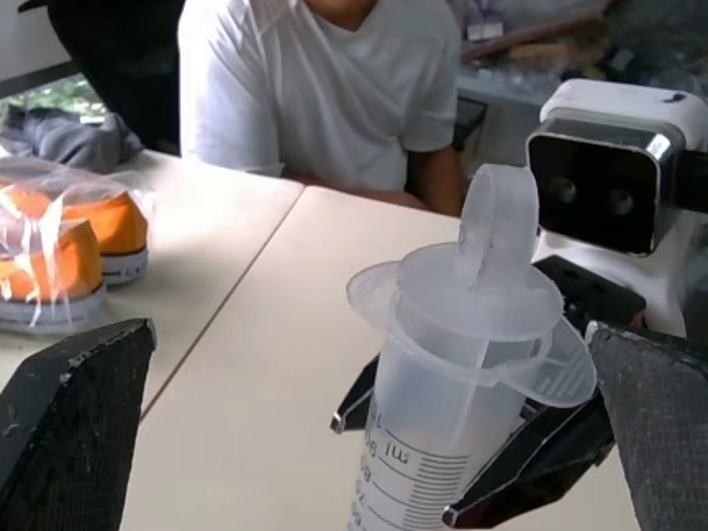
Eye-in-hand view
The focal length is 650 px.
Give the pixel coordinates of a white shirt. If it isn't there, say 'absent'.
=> (326,63)
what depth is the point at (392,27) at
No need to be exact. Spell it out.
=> eighty-nine centimetres
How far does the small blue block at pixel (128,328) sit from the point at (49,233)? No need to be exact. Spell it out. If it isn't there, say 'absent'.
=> absent
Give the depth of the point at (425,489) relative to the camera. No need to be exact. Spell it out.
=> seventeen centimetres
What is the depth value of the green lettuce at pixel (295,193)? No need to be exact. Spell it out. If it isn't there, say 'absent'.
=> absent
